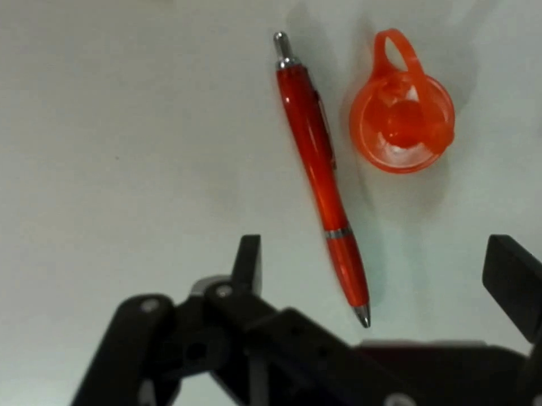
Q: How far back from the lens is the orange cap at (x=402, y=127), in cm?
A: About 16.1 centimeters
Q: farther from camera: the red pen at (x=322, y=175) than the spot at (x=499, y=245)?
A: Yes
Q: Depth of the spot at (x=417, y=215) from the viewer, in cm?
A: About 18.8 centimeters
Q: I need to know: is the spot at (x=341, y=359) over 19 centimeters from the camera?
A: No
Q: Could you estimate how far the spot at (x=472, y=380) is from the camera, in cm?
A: About 8.3 centimeters
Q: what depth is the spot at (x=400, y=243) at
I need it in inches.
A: About 7.6 inches
